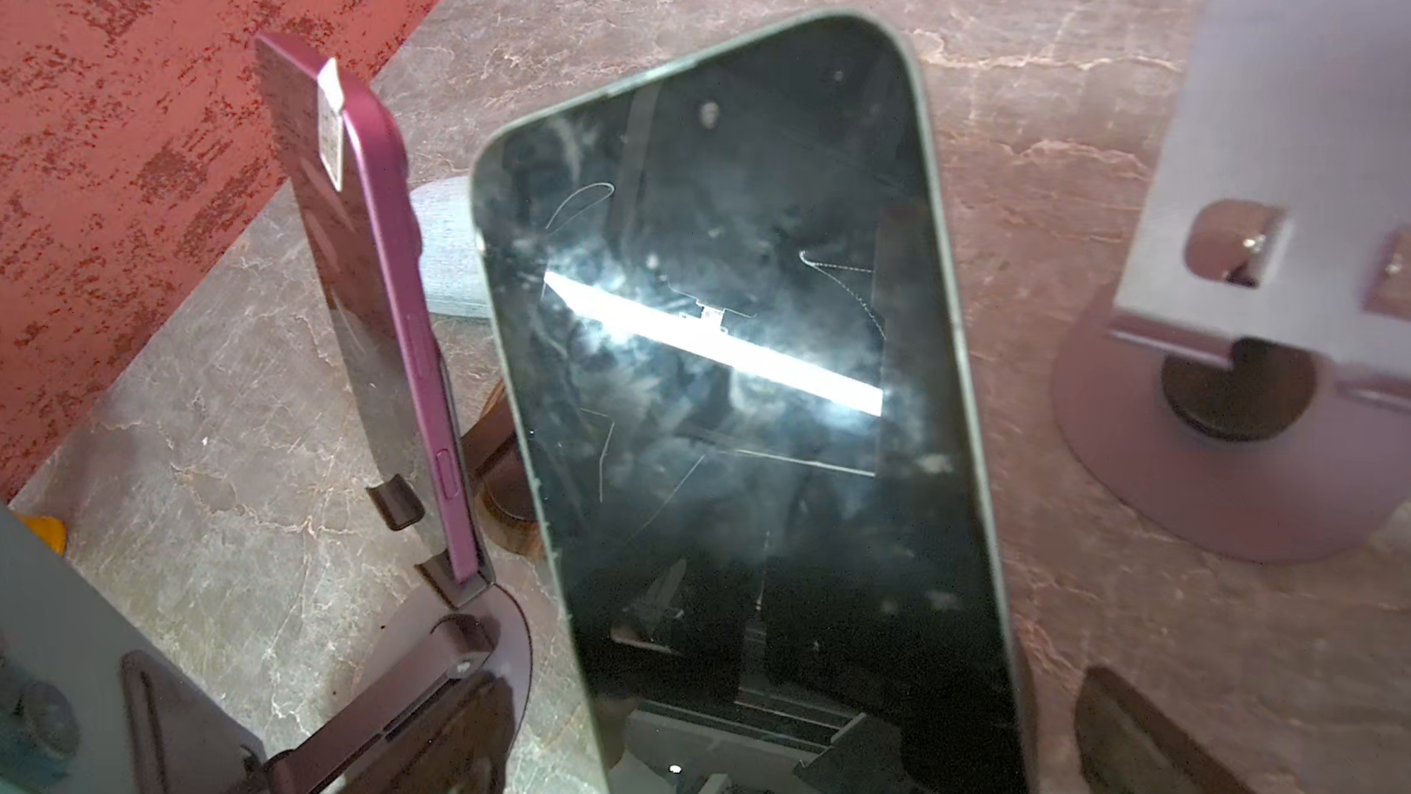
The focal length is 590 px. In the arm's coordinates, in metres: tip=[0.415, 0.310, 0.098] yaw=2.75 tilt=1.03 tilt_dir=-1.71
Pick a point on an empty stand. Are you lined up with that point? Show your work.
Empty stand: pixel (1365, 94)
Going straight down, the gripper lands at: (772, 708)
Offset right in the picture ≈ 0.106 m
Offset up in the picture ≈ 0.081 m
Picture right, in the arm's axes = (cos(yaw), sin(yaw)) = (cos(2.75), sin(2.75)) = (-0.924, 0.382)
Picture up, in the arm's axes = (-sin(yaw), cos(yaw)) = (-0.382, -0.924)
Move = offset right × picture right + offset up × picture up = 0.106 × (-0.924, 0.382) + 0.081 × (-0.382, -0.924) = (-0.129, -0.034) m
Goal = tip + move = (0.415, 0.310) + (-0.129, -0.034) = (0.286, 0.276) m
Distance to move = √((-0.129)² + (-0.034)²) = 0.133 m
Lined up (within 0.02 m)? 0.133 ≥ 0.02, so no
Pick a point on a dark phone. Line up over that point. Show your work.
Dark phone: pixel (748, 408)
Going straight down, the gripper lands at: (772, 708)
Offset right in the picture ≈ 0.010 m (as if seen from straight overhead; perspective puts the point's pixel left of the landing spot)
Offset up in the picture ≈ 0.034 m
Picture right, in the arm's axes = (cos(yaw), sin(yaw)) = (cos(2.75), sin(2.75)) = (-0.924, 0.382)
Picture up, in the arm's axes = (-sin(yaw), cos(yaw)) = (-0.382, -0.924)
Move = offset right × picture right + offset up × picture up = 0.010 × (-0.924, 0.382) + 0.034 × (-0.382, -0.924) = (-0.022, -0.028) m
Goal = tip + move = (0.415, 0.310) + (-0.022, -0.028) = (0.393, 0.282) m
Distance to move = √((-0.022)² + (-0.028)²) = 0.036 m
Lined up already (within 0.02 m)? 0.036 ≥ 0.02, so no
